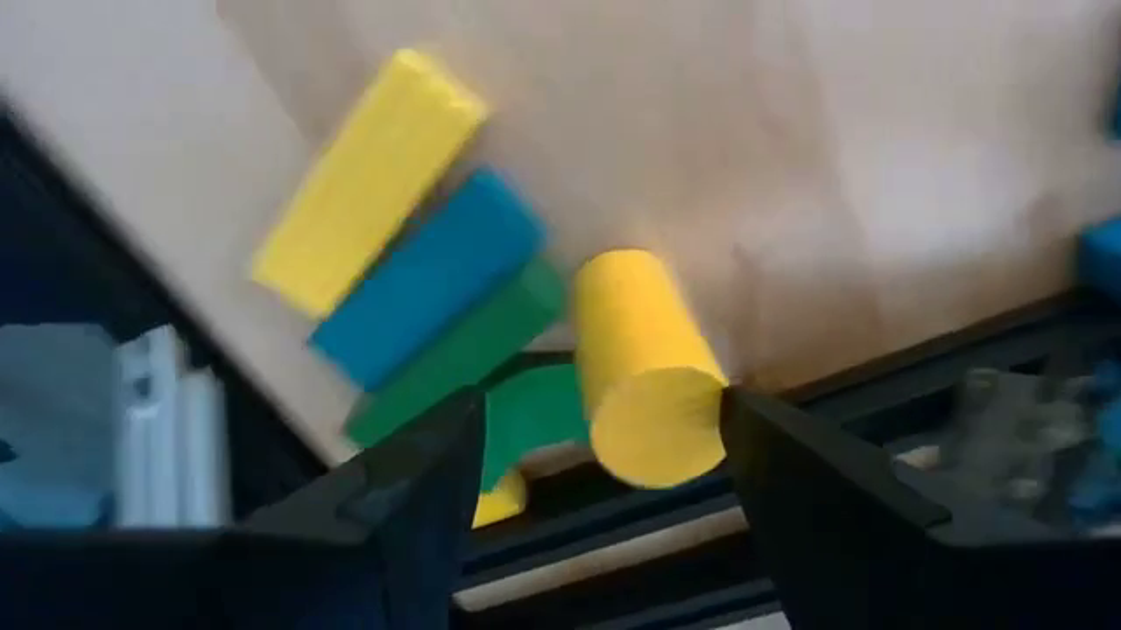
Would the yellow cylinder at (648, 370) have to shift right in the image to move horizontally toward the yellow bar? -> no
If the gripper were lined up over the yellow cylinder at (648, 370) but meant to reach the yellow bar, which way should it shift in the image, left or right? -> left
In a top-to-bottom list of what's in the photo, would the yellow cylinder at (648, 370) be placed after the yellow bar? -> yes
